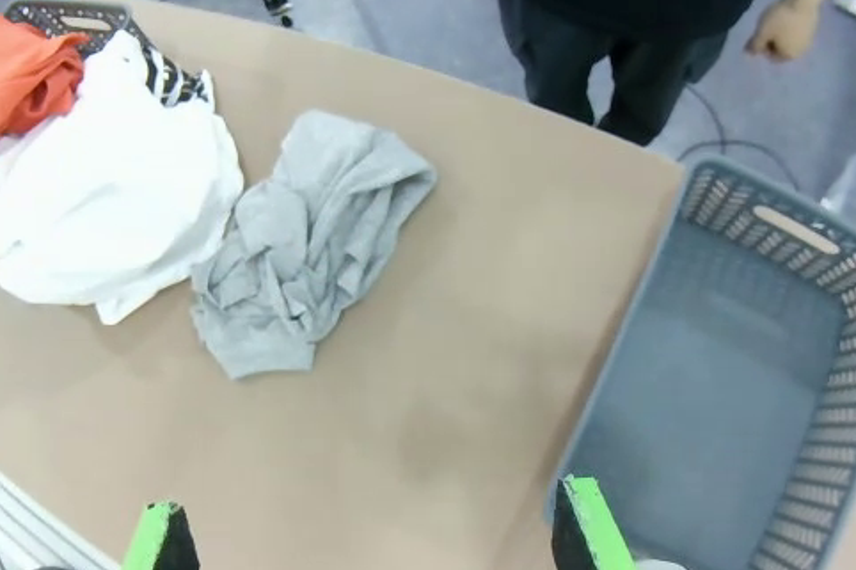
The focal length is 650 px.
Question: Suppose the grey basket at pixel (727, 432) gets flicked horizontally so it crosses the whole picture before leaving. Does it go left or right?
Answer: left

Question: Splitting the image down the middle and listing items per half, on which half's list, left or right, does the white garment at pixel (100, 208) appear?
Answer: left

